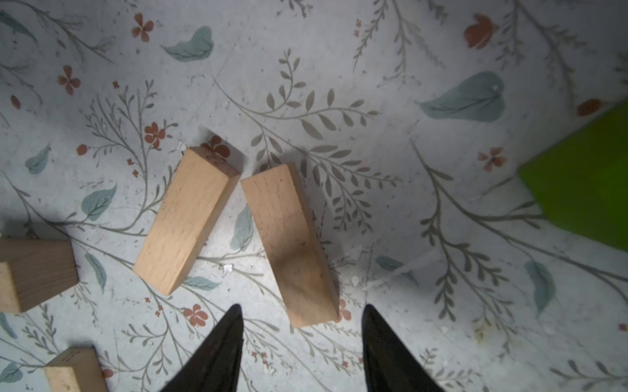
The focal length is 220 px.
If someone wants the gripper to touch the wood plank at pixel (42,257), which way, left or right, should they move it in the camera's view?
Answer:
left
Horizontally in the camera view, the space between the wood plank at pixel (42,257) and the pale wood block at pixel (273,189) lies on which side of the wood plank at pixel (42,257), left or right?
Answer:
right
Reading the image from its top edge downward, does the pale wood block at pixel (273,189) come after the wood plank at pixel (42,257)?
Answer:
no
